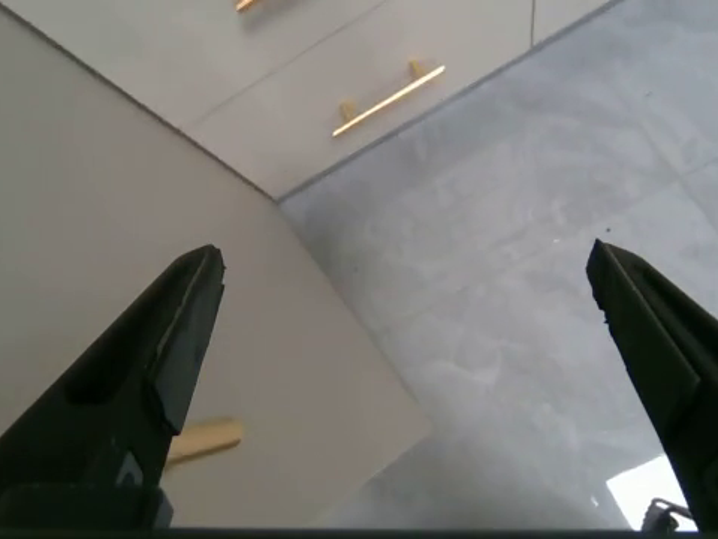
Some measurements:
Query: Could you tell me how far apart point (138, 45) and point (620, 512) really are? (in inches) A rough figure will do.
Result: 29 inches
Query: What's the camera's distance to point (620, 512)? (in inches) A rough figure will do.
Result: 24 inches
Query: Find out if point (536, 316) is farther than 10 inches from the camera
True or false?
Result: true
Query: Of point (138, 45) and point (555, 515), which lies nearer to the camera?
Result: point (138, 45)
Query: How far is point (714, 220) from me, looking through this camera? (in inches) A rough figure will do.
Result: 25 inches
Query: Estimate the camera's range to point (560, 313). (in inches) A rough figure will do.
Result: 26 inches
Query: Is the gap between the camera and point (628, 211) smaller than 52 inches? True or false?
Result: true
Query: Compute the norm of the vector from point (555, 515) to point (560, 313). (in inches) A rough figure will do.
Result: 10 inches
